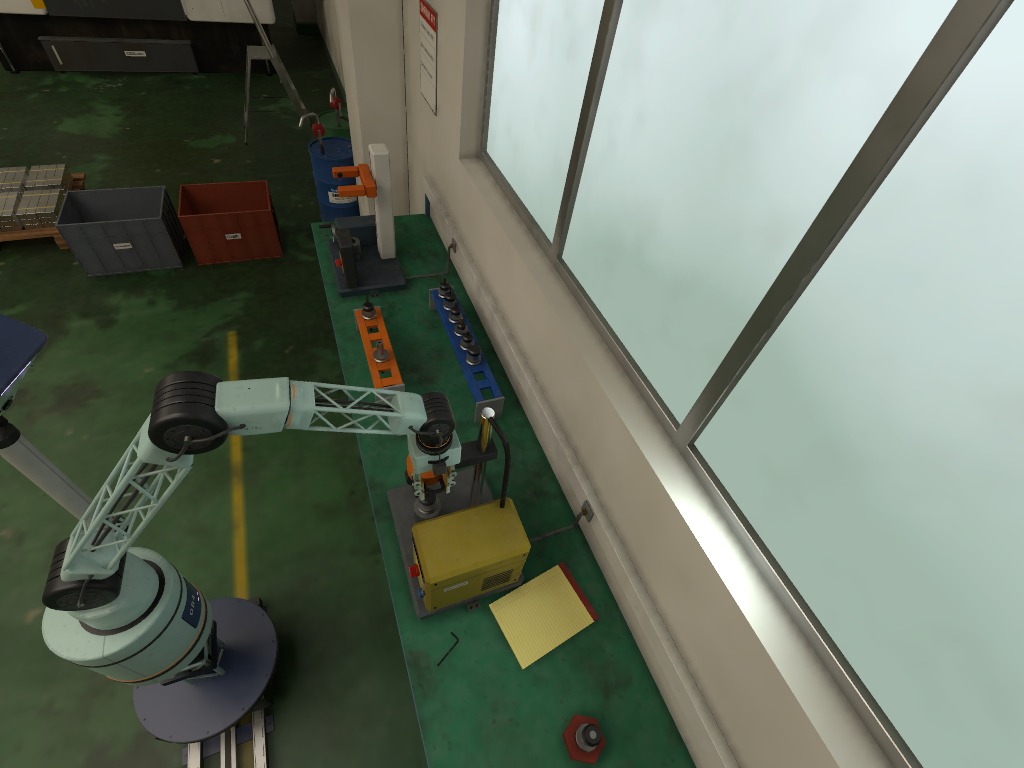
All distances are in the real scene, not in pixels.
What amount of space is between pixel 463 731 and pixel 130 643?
898 mm

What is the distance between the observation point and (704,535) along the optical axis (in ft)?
3.87

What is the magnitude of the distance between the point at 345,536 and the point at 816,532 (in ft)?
7.16

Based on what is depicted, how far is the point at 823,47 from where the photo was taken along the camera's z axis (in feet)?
2.63

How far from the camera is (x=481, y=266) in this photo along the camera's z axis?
2295 mm

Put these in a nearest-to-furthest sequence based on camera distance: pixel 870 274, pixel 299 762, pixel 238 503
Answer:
pixel 870 274, pixel 299 762, pixel 238 503

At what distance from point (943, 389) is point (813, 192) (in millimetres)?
389

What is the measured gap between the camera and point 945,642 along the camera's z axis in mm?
807

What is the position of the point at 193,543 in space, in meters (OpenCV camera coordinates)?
(-1.570, 0.786, 2.409)

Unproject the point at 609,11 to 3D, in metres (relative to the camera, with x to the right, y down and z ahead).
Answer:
(0.248, -0.948, 1.245)

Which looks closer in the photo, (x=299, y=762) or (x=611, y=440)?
(x=611, y=440)

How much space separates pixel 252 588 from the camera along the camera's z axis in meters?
2.31

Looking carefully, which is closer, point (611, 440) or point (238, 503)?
point (611, 440)

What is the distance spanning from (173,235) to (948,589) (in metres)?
4.50

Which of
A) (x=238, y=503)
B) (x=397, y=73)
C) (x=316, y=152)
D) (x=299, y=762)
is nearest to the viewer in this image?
(x=299, y=762)

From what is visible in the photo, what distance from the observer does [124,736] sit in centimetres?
190.7

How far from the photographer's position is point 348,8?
2609 millimetres

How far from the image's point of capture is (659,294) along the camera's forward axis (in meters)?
1.32

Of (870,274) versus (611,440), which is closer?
(870,274)

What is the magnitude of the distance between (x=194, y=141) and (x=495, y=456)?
5405 millimetres

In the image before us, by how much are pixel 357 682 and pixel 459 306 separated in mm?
1727

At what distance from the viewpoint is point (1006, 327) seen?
656 mm

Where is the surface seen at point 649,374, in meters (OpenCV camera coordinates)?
(0.403, -0.028, 1.432)
